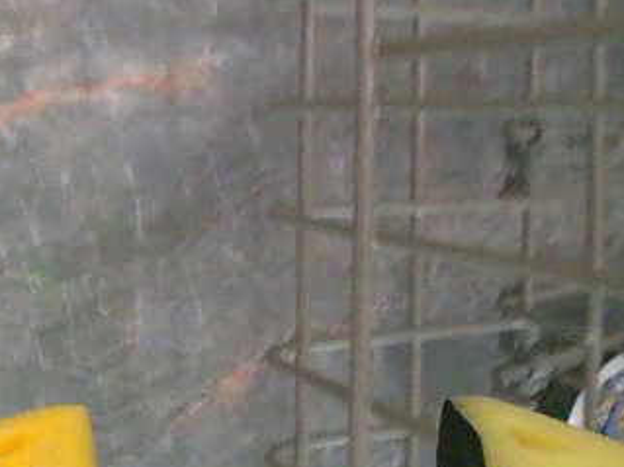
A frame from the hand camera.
Q: What's the depth of the spot at pixel (x=57, y=176) in this frame in mm? Roughly is fine. Leave out the unit.
A: 210
Q: What is the distance between the camera and the spot at pixel (x=382, y=112) in mm? Roughly is fine. Leave out the unit.
A: 280
Q: Is the spot at pixel (x=585, y=309) more than 570 mm from where the picture was taken?
A: No
Q: How much distance separates the camera from the spot at pixel (x=286, y=98) in mm? Roughly is fine. Leave out the unit.
A: 255
